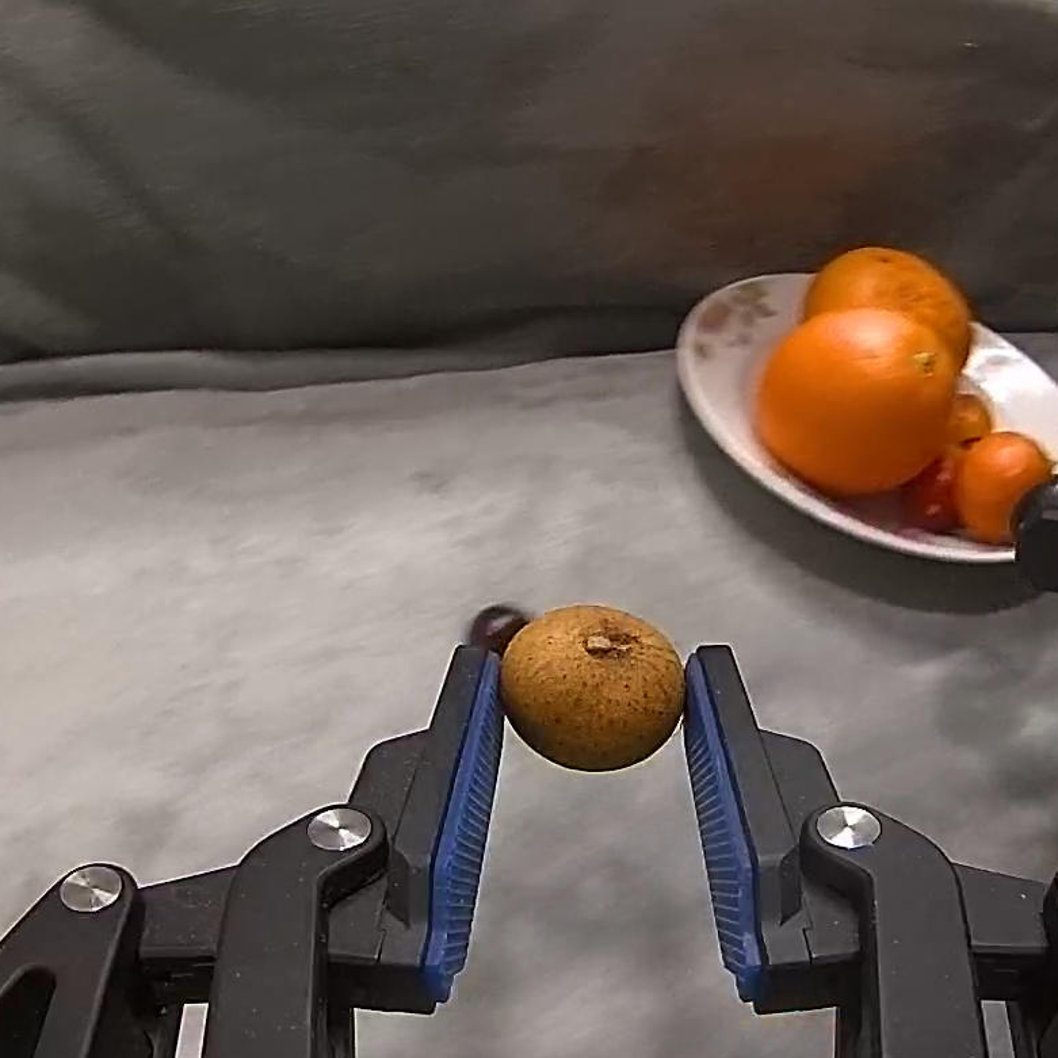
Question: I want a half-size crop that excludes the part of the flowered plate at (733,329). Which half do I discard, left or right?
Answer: right

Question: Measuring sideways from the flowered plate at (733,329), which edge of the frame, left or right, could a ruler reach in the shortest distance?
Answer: right

